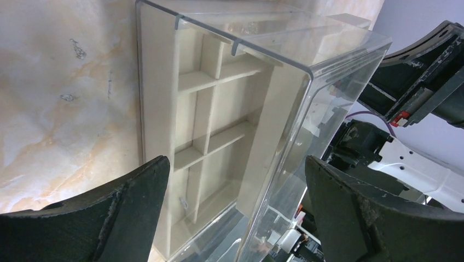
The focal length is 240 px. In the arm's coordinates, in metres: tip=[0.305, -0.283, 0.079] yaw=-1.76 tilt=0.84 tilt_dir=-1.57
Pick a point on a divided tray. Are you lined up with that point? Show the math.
Divided tray: pixel (156, 82)
Where the gripper would land if lowered straight down: (170, 116)
Error right in the image ≈ -0.015 m
Error up in the image ≈ 0.044 m
Image right, in the arm's axes = (cos(yaw), sin(yaw)) = (cos(-1.76), sin(-1.76)) = (-0.188, -0.982)
Image up, in the arm's axes = (-sin(yaw), cos(yaw)) = (0.982, -0.188)
Move = error right × image right + error up × image up = -0.015 × (-0.188, -0.982) + 0.044 × (0.982, -0.188) = (0.046, 0.006) m
Target = tip + move = (0.305, -0.283) + (0.046, 0.006) = (0.351, -0.277) m
Distance to move = √(0.046² + 0.006²) = 0.046 m
Lined up (within 0.02 m)? 0.046 ≥ 0.02, so no
